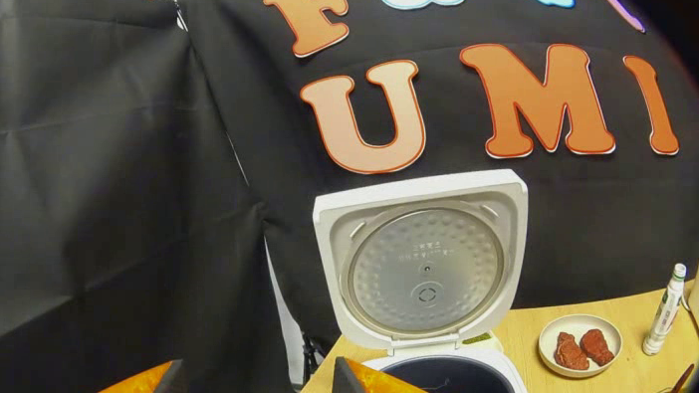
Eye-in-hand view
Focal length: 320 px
depth excess of point 171,188 over point 157,384 ... 65.5 cm.
distance from camera to point 503,179 ... 31.1 cm.
distance between point 288,79 and point 503,179 ... 81.5 cm.
closest between point 411,379 and point 288,79 ... Point 411,379.
point 418,169 distance to camera ... 80.3 cm.
point 279,18 distance from viewpoint ... 90.1 cm.
